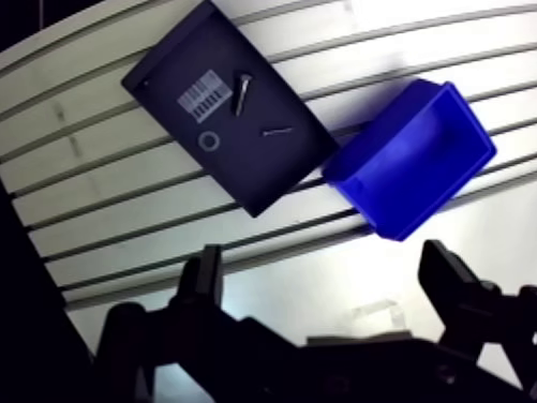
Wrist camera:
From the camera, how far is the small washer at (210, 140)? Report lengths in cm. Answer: About 44.7 centimeters
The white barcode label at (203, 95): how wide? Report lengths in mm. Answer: About 52 millimeters
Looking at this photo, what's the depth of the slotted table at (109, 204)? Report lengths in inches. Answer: About 19.2 inches
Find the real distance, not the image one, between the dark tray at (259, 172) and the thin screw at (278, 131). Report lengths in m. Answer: About 0.052 meters
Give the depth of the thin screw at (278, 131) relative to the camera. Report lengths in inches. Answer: About 17.4 inches
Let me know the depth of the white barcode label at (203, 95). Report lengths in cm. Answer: About 42.8 centimeters
